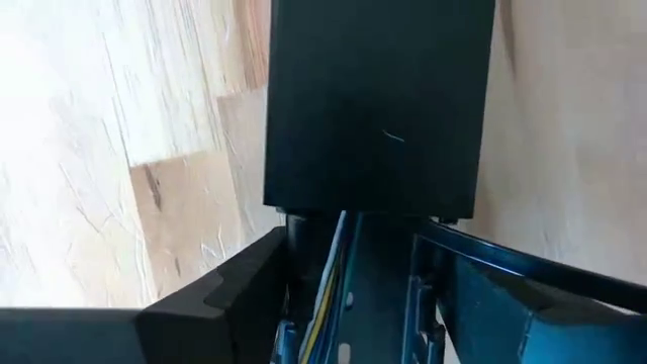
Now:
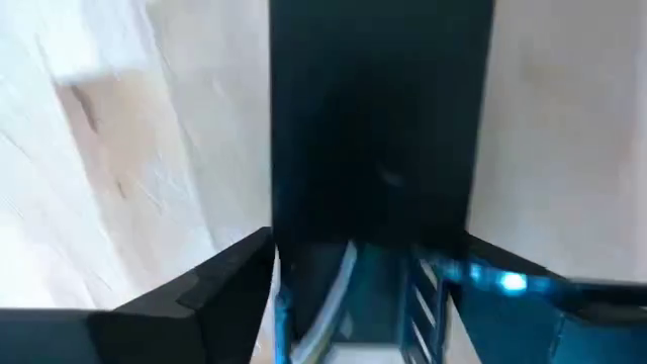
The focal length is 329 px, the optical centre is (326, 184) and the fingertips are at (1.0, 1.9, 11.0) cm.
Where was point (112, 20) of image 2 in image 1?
[187, 112]
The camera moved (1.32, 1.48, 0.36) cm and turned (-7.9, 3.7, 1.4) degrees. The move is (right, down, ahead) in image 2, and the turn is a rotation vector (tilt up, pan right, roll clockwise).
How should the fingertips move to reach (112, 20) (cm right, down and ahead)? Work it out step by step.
Match in image 1: (187, 112)
Lens distortion: small
With the camera's turn undone = (187, 112) rotated by (7.9, -3.7, -1.4) degrees = (152, 64)
Disparity in y = 64 - 20 = 44 px
Pixels from centre = 64 - 184 = -120 px
Depth = (focal length * move down - pixels from centre * move ahead) / disparity = (329 * 1.48 - (-120) * 0.36) / 44 = (486.92 - (-43.2)) / 44 = 530.12 / 44 = 12.0 cm
Right of the camera: about -7.9 cm
Down from the camera: about -6.1 cm
From the fingertips = (right, down, depth) - fingertips = (-7.9, -6.1, 12.0) - (1.0, 1.9, 11.0) = (-8.9, -8.0, 1.0) cm
Would closing now pinch that exact spot? no
